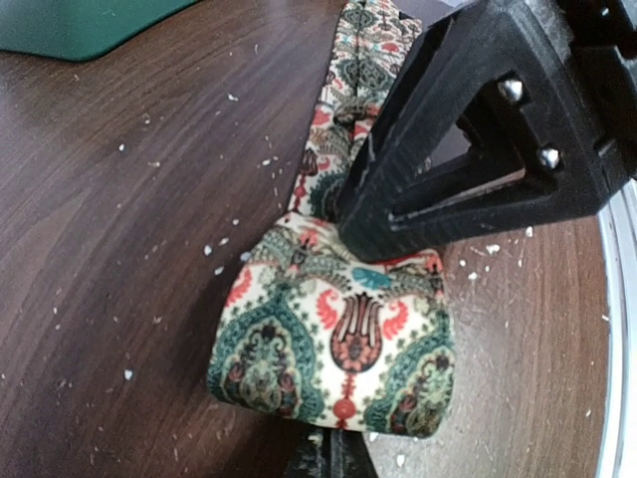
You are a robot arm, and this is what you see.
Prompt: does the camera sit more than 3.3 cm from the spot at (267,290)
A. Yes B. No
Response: A

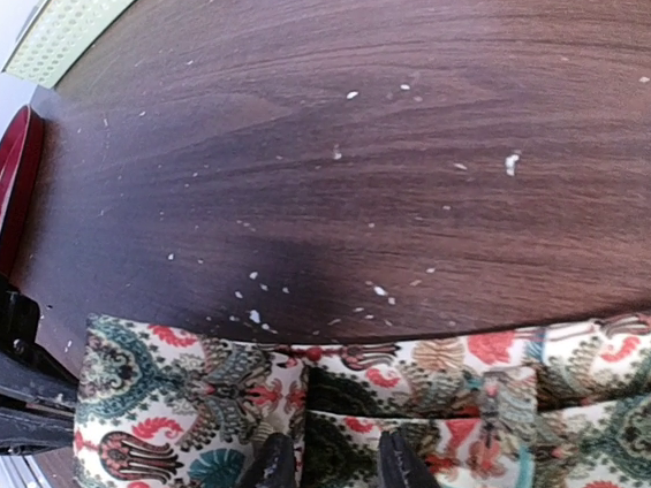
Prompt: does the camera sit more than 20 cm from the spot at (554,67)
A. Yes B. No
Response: B

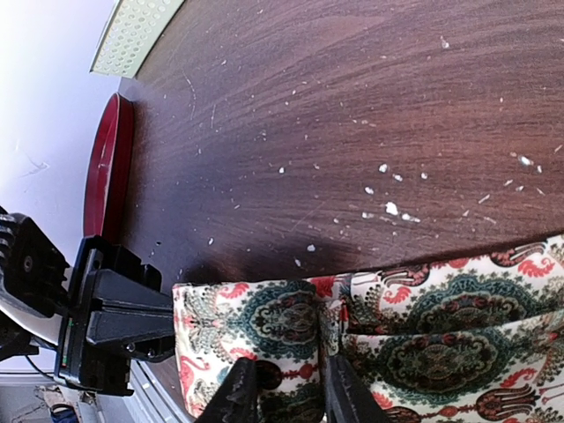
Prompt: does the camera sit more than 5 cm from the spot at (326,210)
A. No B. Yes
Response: B

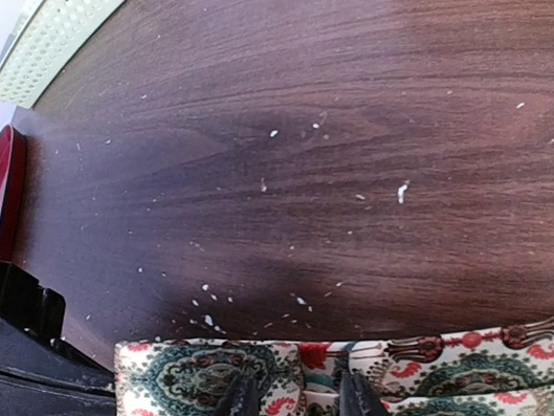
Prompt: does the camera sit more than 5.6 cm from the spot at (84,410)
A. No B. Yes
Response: B

